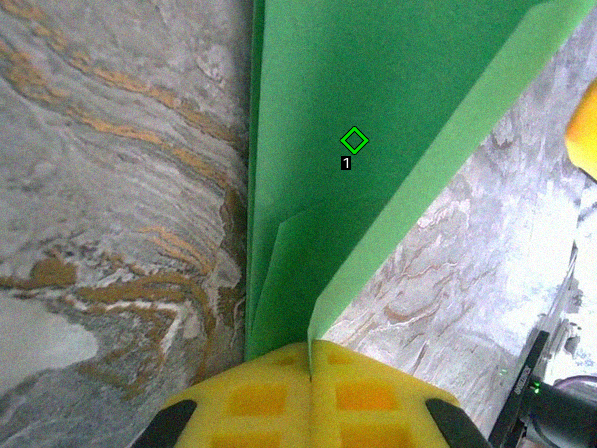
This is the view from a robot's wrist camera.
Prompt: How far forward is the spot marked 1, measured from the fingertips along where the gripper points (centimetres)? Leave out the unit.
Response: 1.3

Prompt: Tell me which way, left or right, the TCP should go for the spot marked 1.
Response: right

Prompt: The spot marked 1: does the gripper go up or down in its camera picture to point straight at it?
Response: up

